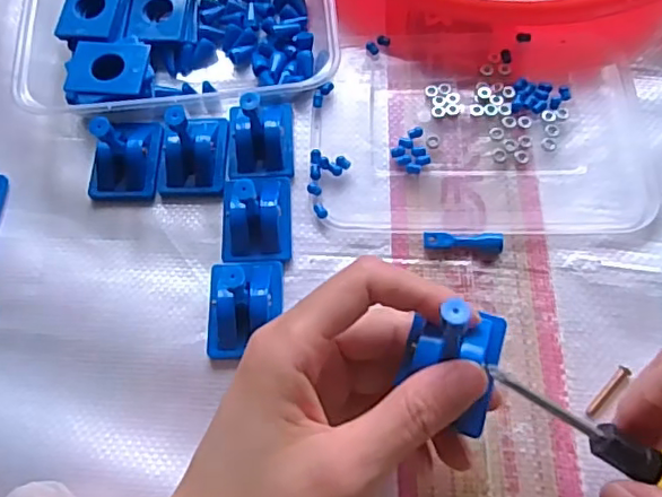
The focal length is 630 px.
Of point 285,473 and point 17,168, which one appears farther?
point 17,168

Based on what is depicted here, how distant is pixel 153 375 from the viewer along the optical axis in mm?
297

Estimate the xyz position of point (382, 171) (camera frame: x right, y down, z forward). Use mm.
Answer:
(27, -42, 325)

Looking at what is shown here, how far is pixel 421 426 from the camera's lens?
0.221 m

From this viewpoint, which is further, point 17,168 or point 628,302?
point 17,168

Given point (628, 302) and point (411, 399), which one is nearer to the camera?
point (411, 399)

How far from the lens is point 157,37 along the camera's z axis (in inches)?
13.52

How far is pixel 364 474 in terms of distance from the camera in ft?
0.701

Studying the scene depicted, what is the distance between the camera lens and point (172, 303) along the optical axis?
307mm

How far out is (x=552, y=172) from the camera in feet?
1.047

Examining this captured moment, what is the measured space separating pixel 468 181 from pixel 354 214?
61 millimetres

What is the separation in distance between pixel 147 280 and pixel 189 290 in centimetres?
2.1

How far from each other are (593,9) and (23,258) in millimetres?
323

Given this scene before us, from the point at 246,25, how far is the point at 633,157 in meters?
0.220

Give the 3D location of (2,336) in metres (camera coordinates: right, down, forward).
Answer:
(-0.155, 0.039, 0.305)

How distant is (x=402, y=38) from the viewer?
1.159 ft

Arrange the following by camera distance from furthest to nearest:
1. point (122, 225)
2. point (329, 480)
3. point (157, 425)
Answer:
point (122, 225), point (157, 425), point (329, 480)

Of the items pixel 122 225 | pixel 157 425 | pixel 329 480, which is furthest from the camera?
pixel 122 225

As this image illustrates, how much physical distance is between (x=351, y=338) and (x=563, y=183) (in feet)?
0.466

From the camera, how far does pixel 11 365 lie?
29.9cm

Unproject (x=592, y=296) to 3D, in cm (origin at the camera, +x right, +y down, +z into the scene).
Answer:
(12.1, 2.0, 30.0)

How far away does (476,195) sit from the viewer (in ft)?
1.042

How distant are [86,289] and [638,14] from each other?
1.092 feet
